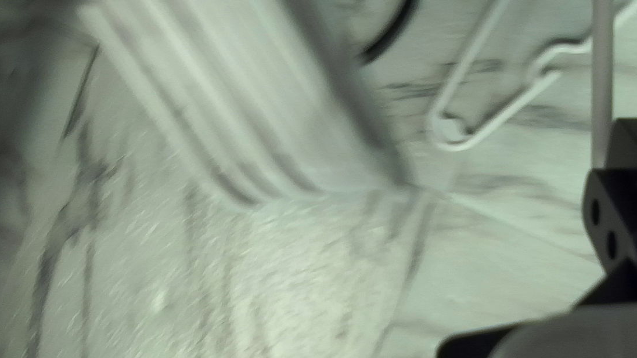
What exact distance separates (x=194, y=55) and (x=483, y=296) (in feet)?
0.850

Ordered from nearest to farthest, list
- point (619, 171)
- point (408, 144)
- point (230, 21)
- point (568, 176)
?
point (619, 171) < point (230, 21) < point (568, 176) < point (408, 144)

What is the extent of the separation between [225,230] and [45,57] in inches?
8.49

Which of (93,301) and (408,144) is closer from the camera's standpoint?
(408,144)

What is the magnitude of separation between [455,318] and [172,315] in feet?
0.688

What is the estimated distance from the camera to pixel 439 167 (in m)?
0.405

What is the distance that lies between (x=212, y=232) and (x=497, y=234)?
8.06 inches

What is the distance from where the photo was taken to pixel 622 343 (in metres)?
0.074

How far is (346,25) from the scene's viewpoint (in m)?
0.437

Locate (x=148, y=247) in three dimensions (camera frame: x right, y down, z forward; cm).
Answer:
(-12.4, 5.1, 49.4)

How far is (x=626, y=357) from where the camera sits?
0.073m

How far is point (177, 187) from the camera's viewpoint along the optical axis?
1.598 feet

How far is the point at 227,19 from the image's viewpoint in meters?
0.198

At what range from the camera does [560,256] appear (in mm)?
371

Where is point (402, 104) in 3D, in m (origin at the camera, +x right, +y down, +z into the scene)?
(0.056, -0.049, 0.417)

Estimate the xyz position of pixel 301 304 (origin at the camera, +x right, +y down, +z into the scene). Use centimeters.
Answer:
(-1.1, 8.6, 44.0)

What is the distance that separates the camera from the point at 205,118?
20.7cm

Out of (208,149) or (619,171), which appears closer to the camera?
(619,171)

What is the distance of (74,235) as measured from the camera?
52.3 cm

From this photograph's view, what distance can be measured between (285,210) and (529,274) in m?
0.170

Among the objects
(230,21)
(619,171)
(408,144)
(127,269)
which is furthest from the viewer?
(127,269)

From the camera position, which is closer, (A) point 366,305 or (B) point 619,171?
(B) point 619,171

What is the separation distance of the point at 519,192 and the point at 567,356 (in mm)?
323
